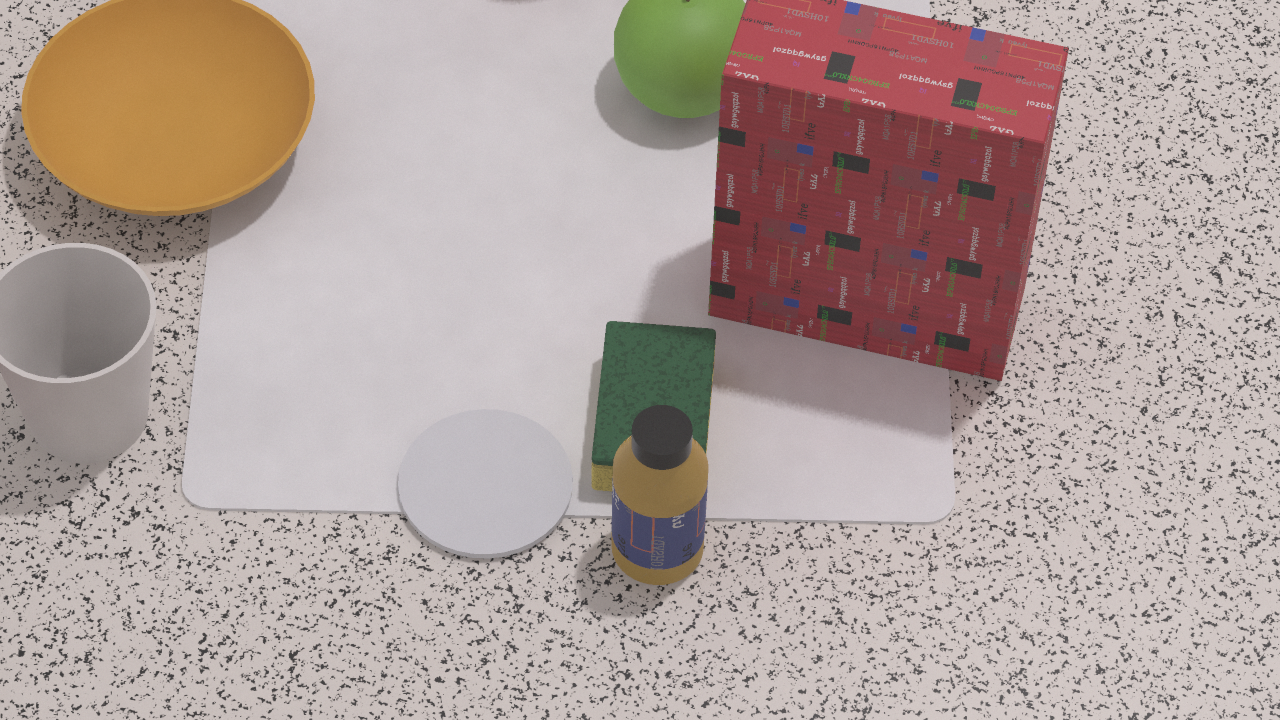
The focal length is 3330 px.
the bowl at <168, 103> / the box at <881, 179> distance:
0.44 meters
straight-line distance the bottle at <659, 498> to the cup at <78, 335>:
0.34 meters
camera-to-box at <881, 179> distance:
1.67 meters
depth of the bottle at <659, 498>:
1.64 meters
the cup at <78, 335> distance from viewpoint:
1.76 meters
the spot at pixel <149, 120> distance to camera:
1.87 meters
